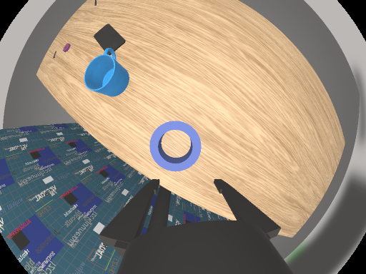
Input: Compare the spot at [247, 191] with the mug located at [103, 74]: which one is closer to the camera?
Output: The mug located at [103, 74] is closest.
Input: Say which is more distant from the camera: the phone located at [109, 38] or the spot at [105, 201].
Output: the spot at [105, 201]
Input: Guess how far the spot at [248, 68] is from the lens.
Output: The depth is 12.0 inches.
